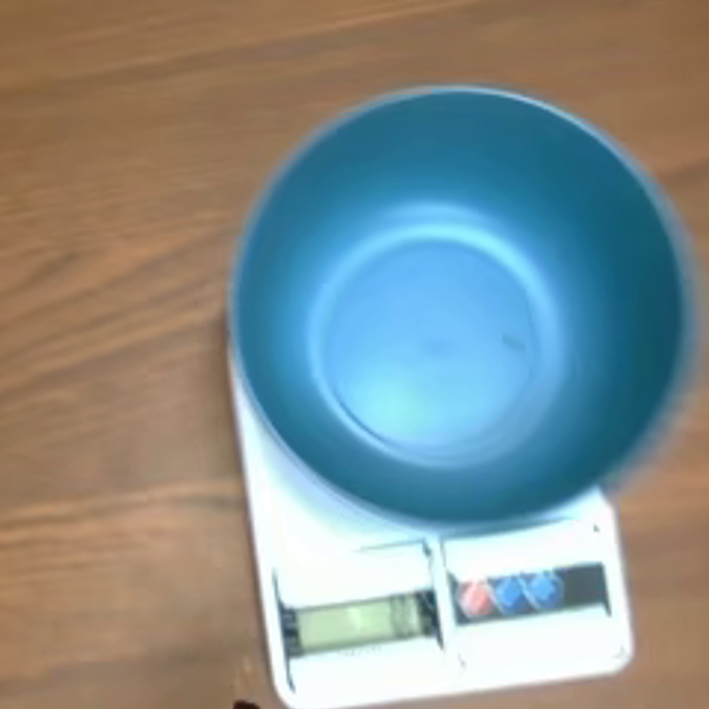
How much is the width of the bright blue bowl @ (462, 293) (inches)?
6.6 inches

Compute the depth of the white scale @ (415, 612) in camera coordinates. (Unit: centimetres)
41.1 centimetres

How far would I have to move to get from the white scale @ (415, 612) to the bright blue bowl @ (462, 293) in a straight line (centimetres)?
14.0 centimetres

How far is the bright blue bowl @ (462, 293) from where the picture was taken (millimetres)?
420 millimetres

